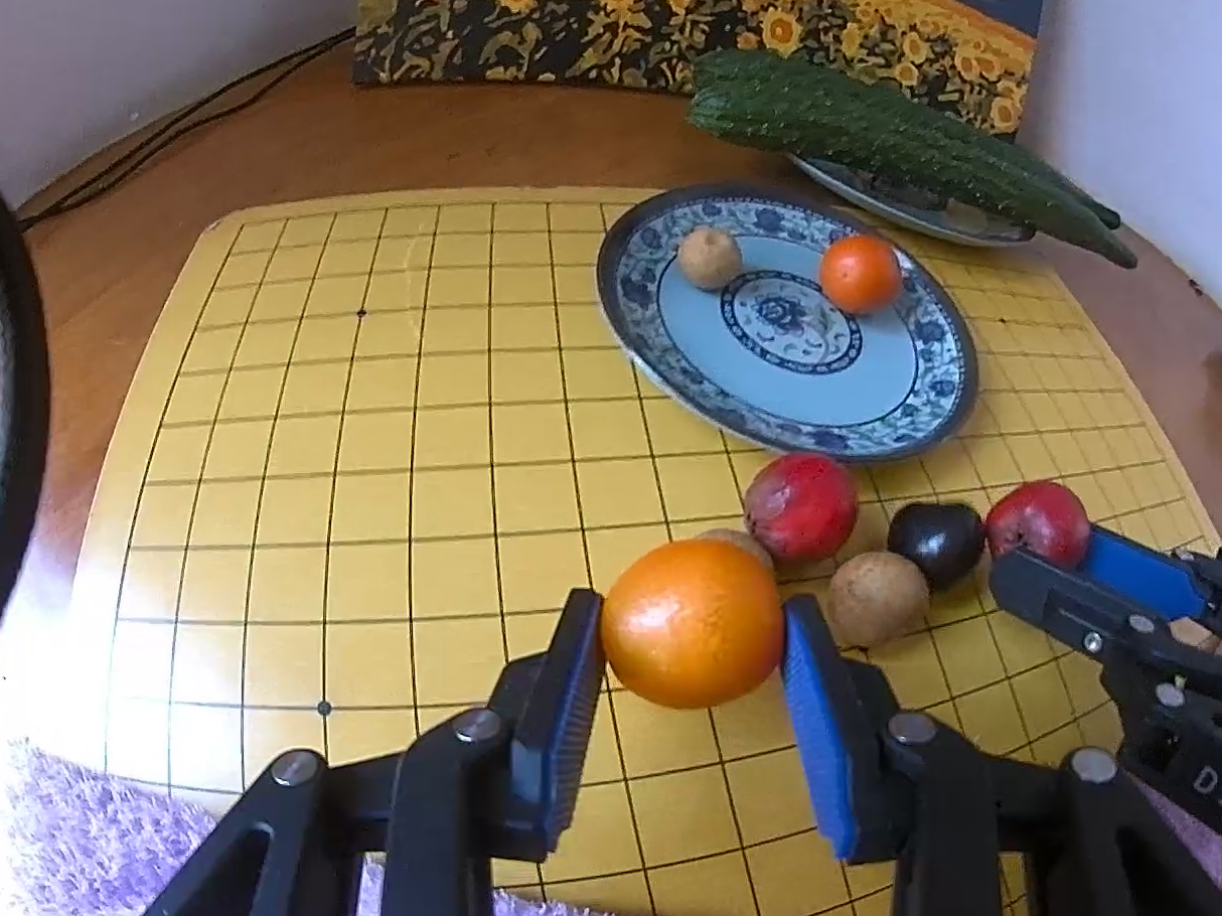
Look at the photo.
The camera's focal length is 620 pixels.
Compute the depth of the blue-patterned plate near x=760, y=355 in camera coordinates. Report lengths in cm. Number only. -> 21.5
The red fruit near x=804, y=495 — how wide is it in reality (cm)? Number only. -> 2.9
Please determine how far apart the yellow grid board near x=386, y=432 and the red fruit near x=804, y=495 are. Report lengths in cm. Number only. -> 12.2
